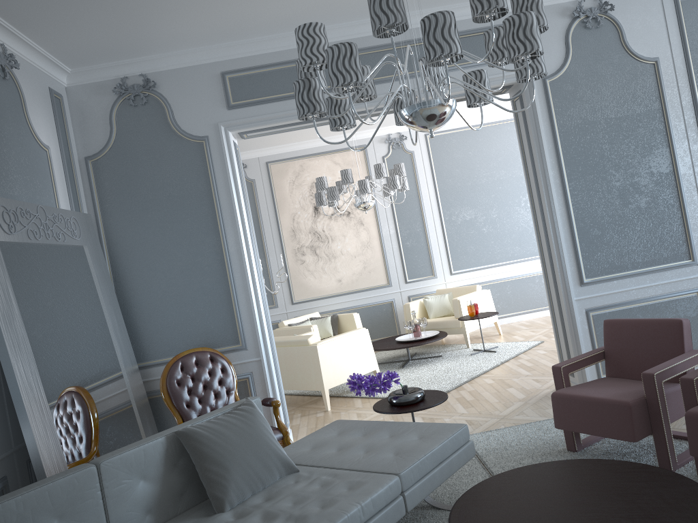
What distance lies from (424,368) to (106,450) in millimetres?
3396

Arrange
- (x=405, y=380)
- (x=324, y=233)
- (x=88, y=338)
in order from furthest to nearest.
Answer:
(x=324, y=233)
(x=405, y=380)
(x=88, y=338)

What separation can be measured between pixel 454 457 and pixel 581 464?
521 millimetres

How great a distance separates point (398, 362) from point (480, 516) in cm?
430

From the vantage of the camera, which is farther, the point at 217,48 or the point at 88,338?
the point at 217,48

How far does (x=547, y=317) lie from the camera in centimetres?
770

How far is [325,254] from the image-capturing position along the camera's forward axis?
7.67 m

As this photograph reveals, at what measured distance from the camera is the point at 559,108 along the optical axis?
4104 mm

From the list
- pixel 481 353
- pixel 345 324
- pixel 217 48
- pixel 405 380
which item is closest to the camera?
pixel 217 48

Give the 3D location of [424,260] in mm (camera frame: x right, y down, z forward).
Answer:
(962, 122, 7716)

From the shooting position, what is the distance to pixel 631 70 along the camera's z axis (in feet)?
13.5

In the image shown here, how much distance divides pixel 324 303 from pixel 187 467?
5.28 metres

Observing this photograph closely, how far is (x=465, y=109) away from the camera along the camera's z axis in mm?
7464

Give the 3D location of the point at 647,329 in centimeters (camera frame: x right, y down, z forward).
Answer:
(154, 40, 311)

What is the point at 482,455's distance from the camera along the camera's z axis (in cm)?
334

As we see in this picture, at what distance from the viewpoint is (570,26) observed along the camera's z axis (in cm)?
411

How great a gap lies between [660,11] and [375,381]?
3.21 meters

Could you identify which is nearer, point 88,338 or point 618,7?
point 88,338

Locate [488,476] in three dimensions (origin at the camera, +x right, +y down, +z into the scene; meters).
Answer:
(0.70, 1.13, 3.04)

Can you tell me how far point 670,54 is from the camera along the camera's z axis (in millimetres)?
4144

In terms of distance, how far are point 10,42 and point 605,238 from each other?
12.5 ft

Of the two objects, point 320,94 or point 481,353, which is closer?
point 320,94

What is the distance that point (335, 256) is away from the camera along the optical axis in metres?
7.68
